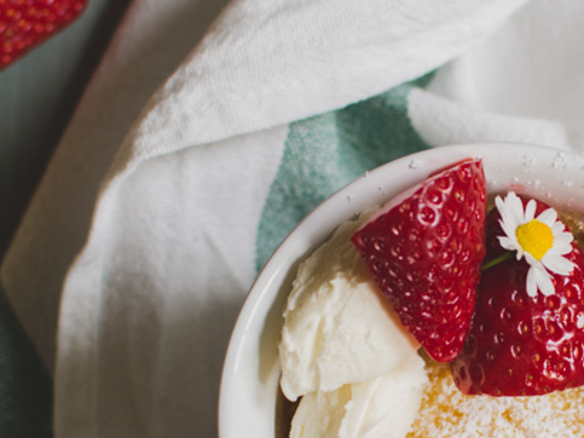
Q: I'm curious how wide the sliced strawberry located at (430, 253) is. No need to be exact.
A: A gripper closing on the sliced strawberry located at (430, 253) needs an opening of about 2 cm.
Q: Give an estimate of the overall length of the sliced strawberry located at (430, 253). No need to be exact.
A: In the real world, the longest dimension of the sliced strawberry located at (430, 253) is about 3 cm.
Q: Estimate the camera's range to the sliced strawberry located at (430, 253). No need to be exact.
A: The depth of the sliced strawberry located at (430, 253) is 28 cm.
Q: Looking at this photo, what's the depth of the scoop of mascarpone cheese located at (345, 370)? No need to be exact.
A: The scoop of mascarpone cheese located at (345, 370) appears at a camera distance of 29 cm.
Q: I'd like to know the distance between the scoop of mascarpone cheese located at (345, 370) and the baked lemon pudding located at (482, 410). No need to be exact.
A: Measured point to point, the scoop of mascarpone cheese located at (345, 370) and the baked lemon pudding located at (482, 410) are 3 cm apart.
